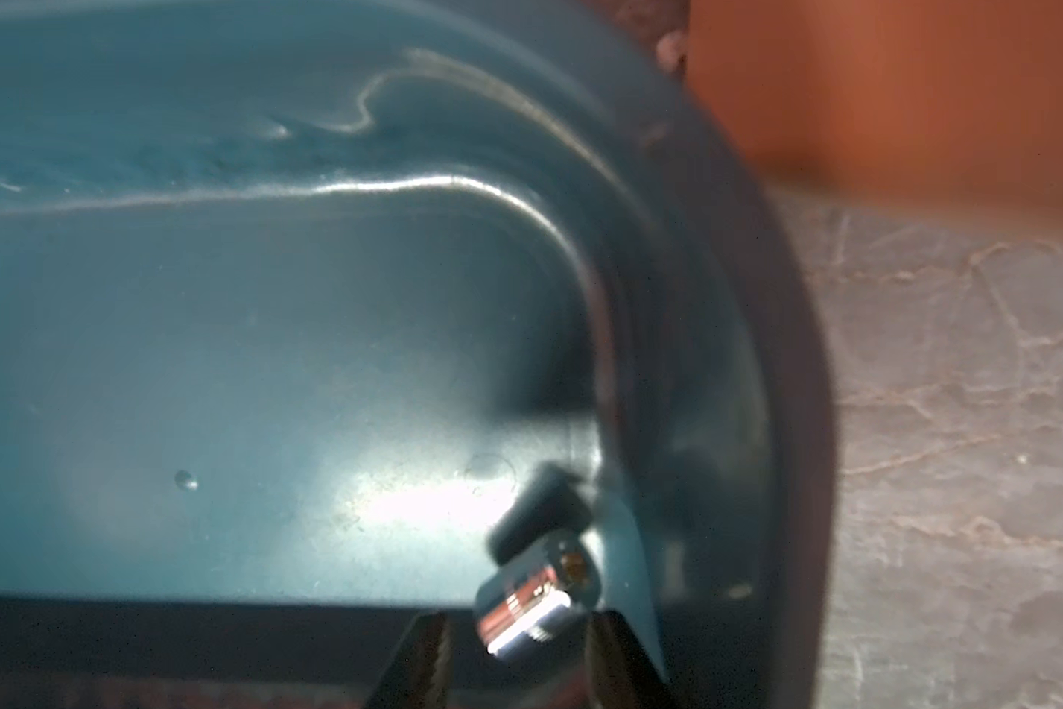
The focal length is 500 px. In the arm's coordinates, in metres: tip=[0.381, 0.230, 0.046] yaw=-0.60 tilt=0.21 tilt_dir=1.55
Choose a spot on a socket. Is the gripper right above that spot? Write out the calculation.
Socket: pixel (532, 600)
Spot straight below the gripper: (524, 564)
Error right in the image ≈ 0.003 m
Error up in the image ≈ -0.006 m
Image right, in the arm's axes = (cos(yaw), sin(yaw)) = (cos(-0.60), sin(-0.60)) = (0.825, -0.565)
Image up, in the arm's axes = (-sin(yaw), cos(yaw)) = (0.565, 0.825)
Move = error right × image right + error up × image up = 0.003 × (0.825, -0.565) + (-0.006) × (0.565, 0.825) = (-0.001, -0.007) m
Goal = tip + move = (0.381, 0.230) + (-0.001, -0.007) = (0.380, 0.223) m
Length of the move = √((-0.001)² + (-0.007)²) = 0.007 m
Lined up (within 0.02 m)? 0.007 < 0.02, so yes
